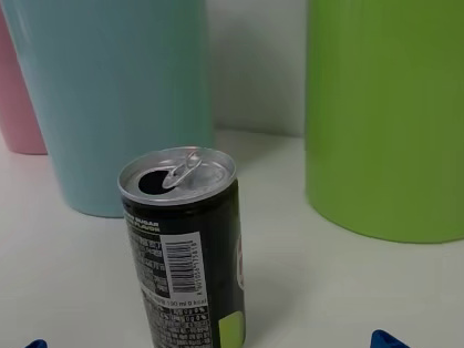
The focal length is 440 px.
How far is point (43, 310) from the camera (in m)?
0.275
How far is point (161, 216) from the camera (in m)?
0.173
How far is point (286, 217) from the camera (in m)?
0.342
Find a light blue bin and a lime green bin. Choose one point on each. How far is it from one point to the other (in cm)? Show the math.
Light blue bin: at (105, 16), depth ≈ 27.8 cm
Lime green bin: at (391, 124), depth ≈ 26.3 cm
Difference across the image ≈ 19.2 cm
Depth difference = 27.8 - 26.3 = 1.5 cm
Distance = √(difference across the image² + depth difference²) = √(19.2² + 1.5²) = 19.3 cm
